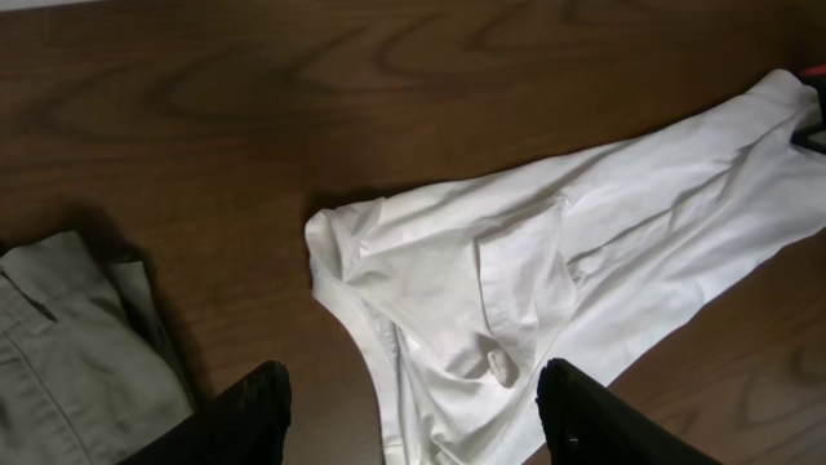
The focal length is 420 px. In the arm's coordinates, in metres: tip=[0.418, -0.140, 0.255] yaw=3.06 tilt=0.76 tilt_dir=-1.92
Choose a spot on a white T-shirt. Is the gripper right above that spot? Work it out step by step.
White T-shirt: pixel (525, 265)
Going straight down, the gripper lands at: (333, 357)
Error right in the image ≈ 0.167 m
Error up in the image ≈ 0.082 m
Image right, in the arm's axes = (cos(yaw), sin(yaw)) = (cos(3.06), sin(3.06)) = (-0.997, 0.082)
Image up, in the arm's axes = (-sin(yaw), cos(yaw)) = (-0.082, -0.997)
Move = error right · image right + error up · image up = 0.167 · (-0.997, 0.082) + 0.082 · (-0.082, -0.997) = (-0.173, -0.068) m
Goal = tip + move = (0.418, -0.140) + (-0.173, -0.068) = (0.245, -0.208) m
Length of the move = √((-0.173)² + (-0.068)²) = 0.186 m
Lined up (within 0.02 m)? 0.186 ≥ 0.02, so no
